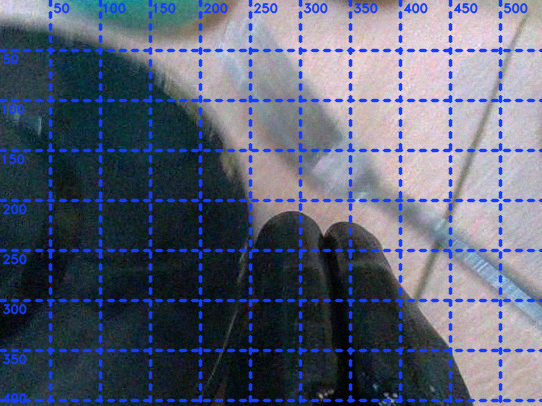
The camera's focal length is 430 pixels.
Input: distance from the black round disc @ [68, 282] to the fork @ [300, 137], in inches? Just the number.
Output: 3.3
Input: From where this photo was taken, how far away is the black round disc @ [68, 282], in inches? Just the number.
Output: 4.0
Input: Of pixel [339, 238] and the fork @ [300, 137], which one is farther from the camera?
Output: fork @ [300, 137]
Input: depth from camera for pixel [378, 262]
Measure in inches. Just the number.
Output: 3.1
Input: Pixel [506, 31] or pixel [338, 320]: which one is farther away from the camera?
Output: pixel [506, 31]
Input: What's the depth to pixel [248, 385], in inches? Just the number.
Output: 2.2
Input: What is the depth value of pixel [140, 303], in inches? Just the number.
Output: 3.8
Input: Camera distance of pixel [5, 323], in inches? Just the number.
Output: 3.7
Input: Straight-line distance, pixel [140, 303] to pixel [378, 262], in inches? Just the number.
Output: 2.2
